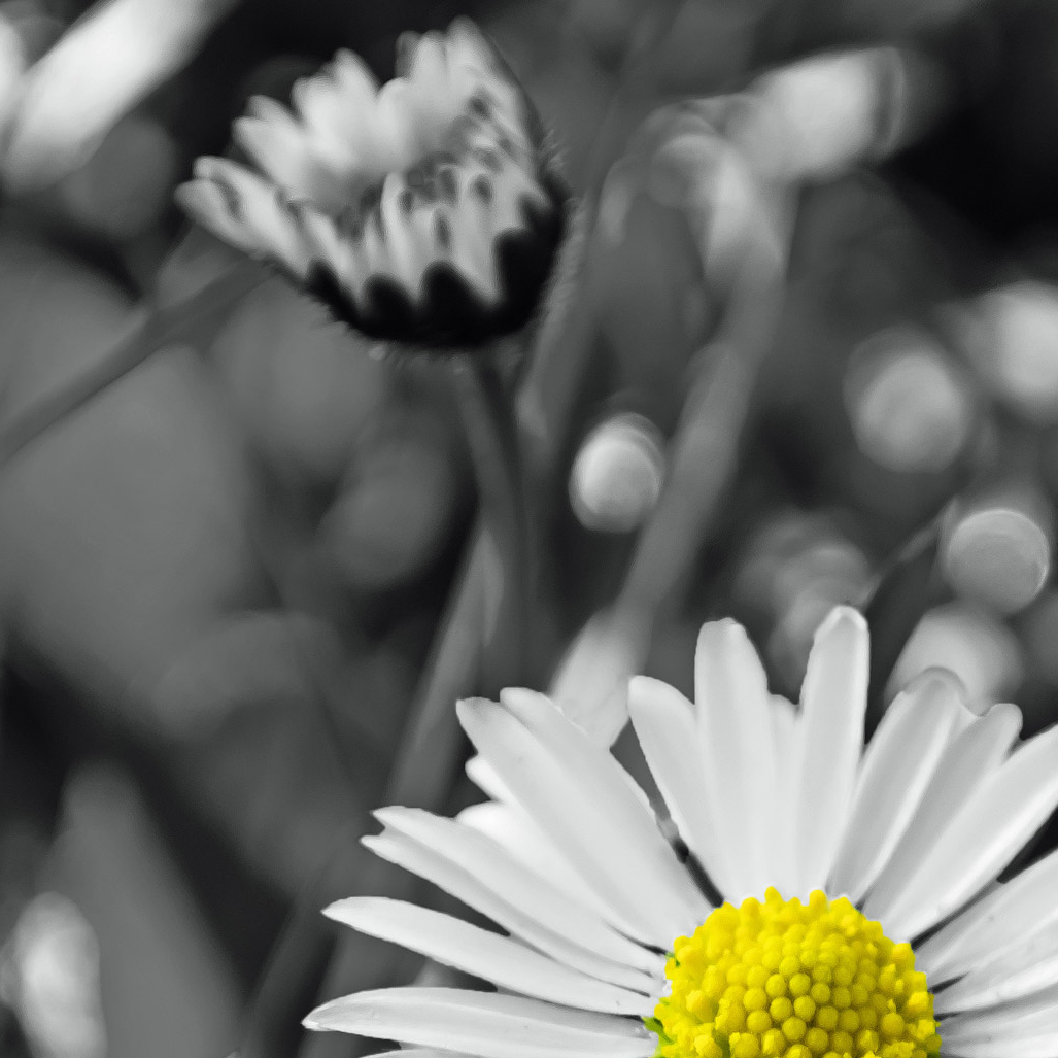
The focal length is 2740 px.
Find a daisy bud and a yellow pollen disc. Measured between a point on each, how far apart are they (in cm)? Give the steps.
Daisy bud: at (399, 195), depth ≈ 8.2 cm
Yellow pollen disc: at (794, 1025), depth ≈ 7.2 cm
Gap in the image plane ≈ 2.6 cm
Depth gap = 8.2 − 7.2 = 1.0 cm
Straight-line distance = √(gap in the image plane² + depth gap²) = √(2.6² + 1.0²) = 2.8 cm
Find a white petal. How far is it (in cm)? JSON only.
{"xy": [484, 1025], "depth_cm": 7.3}
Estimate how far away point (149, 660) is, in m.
0.116
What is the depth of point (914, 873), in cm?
7.7
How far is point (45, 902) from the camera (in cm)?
10.9
